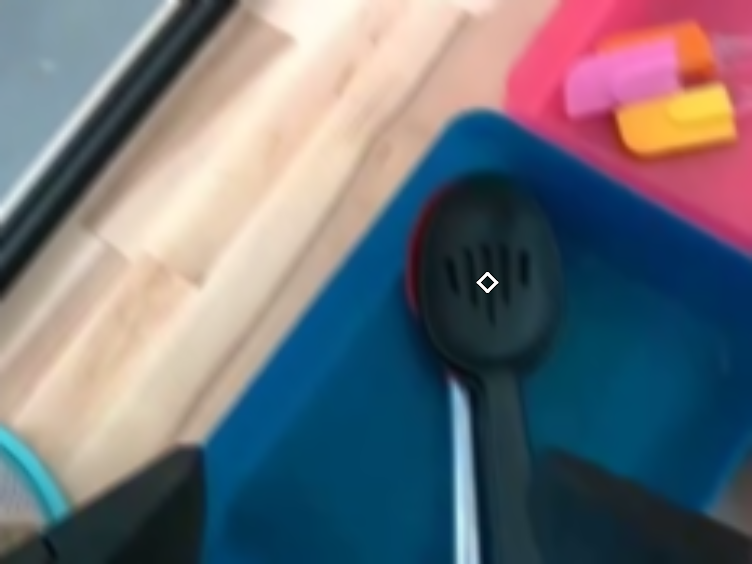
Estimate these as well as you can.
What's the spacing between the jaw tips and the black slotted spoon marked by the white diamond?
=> approximately 25.9 cm
